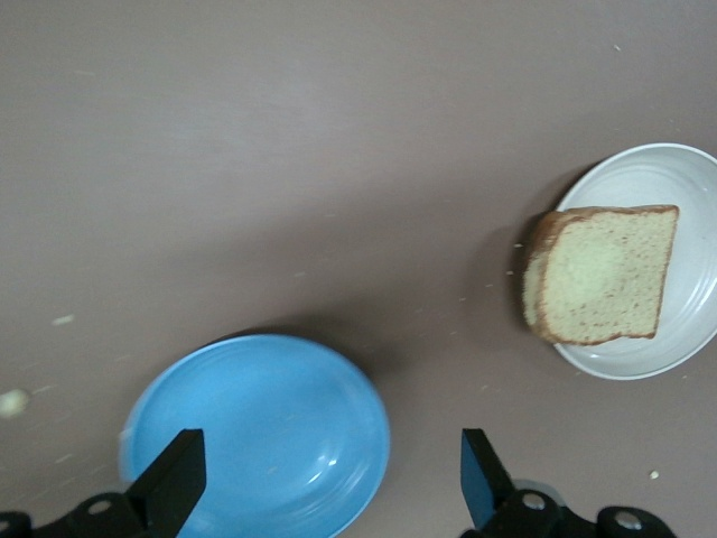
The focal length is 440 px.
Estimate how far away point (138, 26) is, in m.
0.281
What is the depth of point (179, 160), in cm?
30.3
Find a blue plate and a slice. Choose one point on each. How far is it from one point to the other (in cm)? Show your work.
Blue plate: pixel (289, 415), depth ≈ 35.3 cm
Slice: pixel (594, 283), depth ≈ 33.6 cm
Gap across the image ≈ 26.3 cm
Depth gap = 35.3 − 33.6 = 1.7 cm
Straight-line distance = √(gap across the image² + depth gap²) = √(26.3² + 1.7²) = 26.4 cm
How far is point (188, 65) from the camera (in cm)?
29.1
